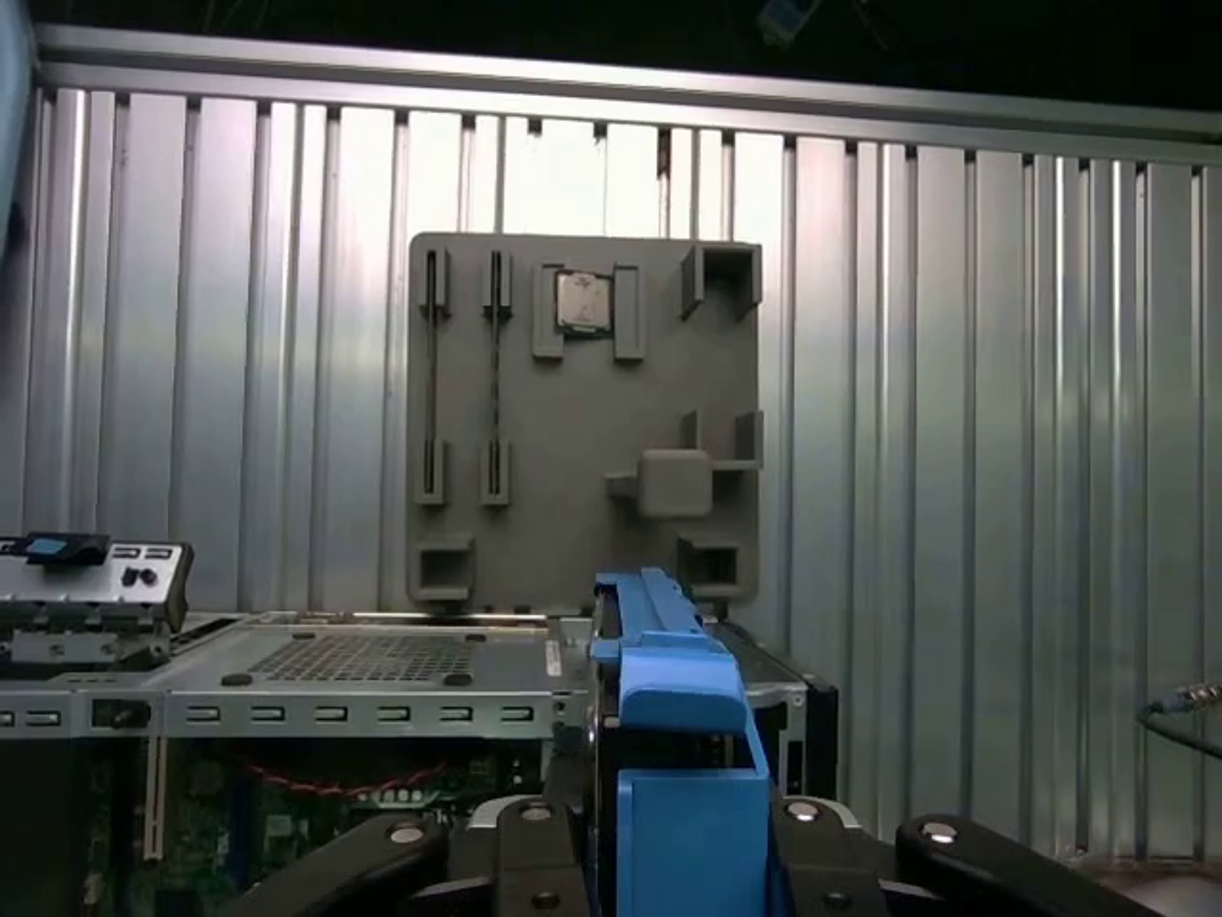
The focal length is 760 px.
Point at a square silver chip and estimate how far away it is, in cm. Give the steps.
Pixel: (583, 295)
Edge pixels: (584, 272), (584, 333)
Size in the image = 333 − 272 = 61 px
True size ≈ 3.6 cm
Distance from the camera = focal length × true size / size in the image = 760 × 3.6 / 61 = 44.9 cm
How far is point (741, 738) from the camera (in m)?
0.115
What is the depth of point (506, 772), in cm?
42.1
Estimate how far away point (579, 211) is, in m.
0.460
